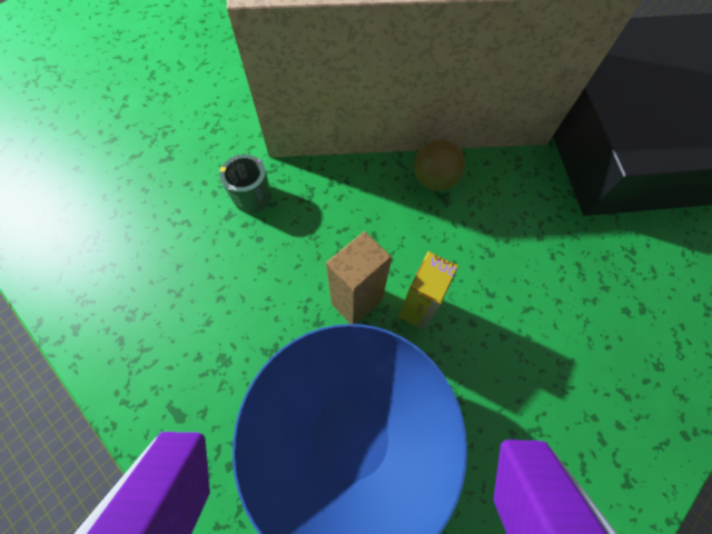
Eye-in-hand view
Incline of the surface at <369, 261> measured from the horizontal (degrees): 0°
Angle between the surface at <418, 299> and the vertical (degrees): 0°
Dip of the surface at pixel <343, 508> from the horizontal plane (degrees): 42°
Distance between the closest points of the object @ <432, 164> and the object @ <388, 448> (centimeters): 13.4 cm
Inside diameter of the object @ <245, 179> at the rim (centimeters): 2.7 cm
